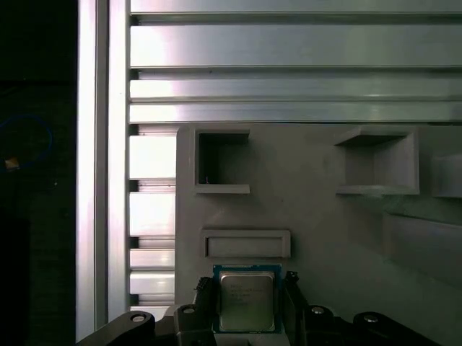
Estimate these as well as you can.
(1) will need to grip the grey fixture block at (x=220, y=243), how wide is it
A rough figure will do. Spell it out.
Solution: Seventeen millimetres.
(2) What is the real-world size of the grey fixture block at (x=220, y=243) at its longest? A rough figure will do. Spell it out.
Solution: Fifty-seven millimetres.
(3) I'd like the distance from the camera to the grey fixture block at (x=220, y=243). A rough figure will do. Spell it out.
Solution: One hundred eighty-five millimetres.
